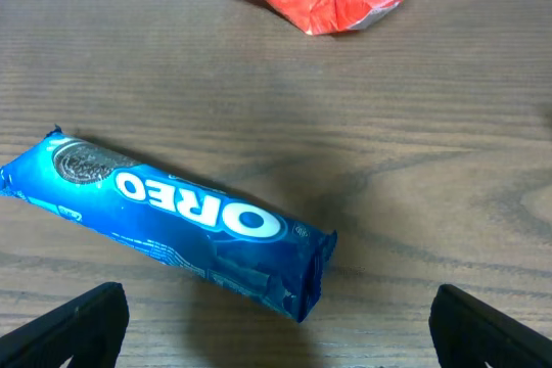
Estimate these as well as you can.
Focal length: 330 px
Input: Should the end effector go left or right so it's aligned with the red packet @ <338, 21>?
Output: right
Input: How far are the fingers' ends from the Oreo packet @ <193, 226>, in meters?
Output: ~0.078 meters
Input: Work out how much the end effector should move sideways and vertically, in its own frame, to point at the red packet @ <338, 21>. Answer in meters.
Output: right: 0.044 meters, up: 0.073 meters
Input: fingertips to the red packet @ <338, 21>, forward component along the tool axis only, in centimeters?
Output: ~18.8 centimeters
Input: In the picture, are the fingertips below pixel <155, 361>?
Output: no
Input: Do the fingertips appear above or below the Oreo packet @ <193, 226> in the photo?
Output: below
